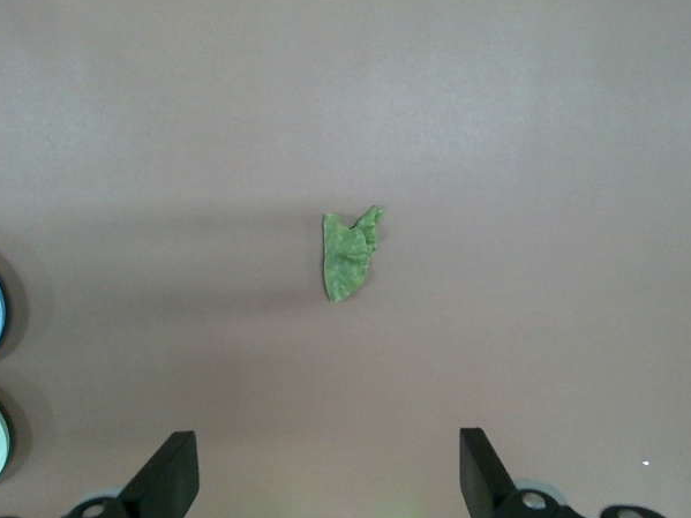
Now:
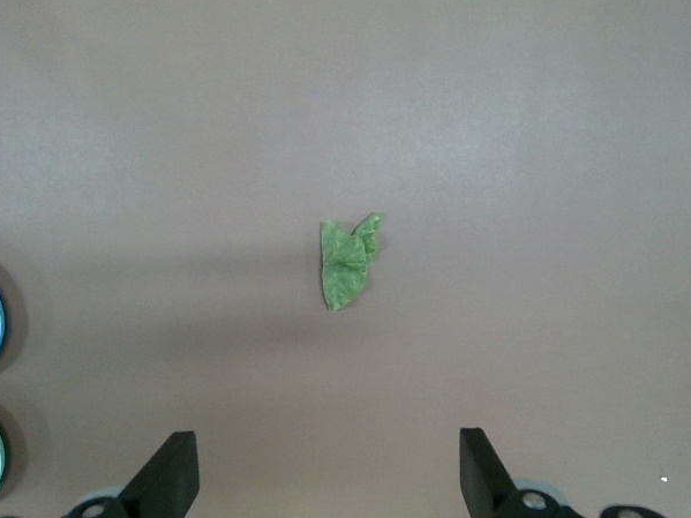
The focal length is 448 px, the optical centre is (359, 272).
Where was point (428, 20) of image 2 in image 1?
[436, 10]
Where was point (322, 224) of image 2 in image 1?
[324, 216]
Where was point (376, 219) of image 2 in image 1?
[378, 213]
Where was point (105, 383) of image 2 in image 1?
[107, 370]
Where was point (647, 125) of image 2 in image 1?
[651, 123]
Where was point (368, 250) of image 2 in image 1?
[369, 243]
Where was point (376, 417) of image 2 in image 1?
[375, 404]
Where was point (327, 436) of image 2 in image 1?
[326, 422]
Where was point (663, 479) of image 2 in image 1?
[645, 463]
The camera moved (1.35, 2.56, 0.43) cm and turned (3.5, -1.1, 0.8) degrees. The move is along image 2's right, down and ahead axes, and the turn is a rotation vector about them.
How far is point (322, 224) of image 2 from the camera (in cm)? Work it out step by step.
Match in image 1: (324, 216)
Lens distortion: small
Corrected for the turn = (324, 216) rotated by (-3.5, 1.1, -0.8) degrees = (332, 244)
Disparity in y = 244 - 224 = 20 px
Pixels from centre = 244 - 272 = -28 px
Depth = (focal length · move down - pixels from centre · move ahead) / disparity = (448 · 2.56 - (-28) · 0.43) / 20 = (1146.88 - (-12.04)) / 20 = 1158.92 / 20 = 57.9 cm
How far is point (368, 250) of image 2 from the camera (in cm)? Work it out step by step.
Match in image 1: (369, 243)
Lens distortion: small
Corrected for the turn = (369, 243) rotated by (-3.5, 1.1, -0.8) degrees = (377, 270)
Disparity in y = 270 - 250 = 20 px
Pixels from centre = 270 - 272 = -2 px
Depth = (focal length · move down - pixels from centre · move ahead) / disparity = (448 · 2.56 - (-2) · 0.43) / 20 = (1146.88 - (-0.86)) / 20 = 1147.74 / 20 = 57.4 cm
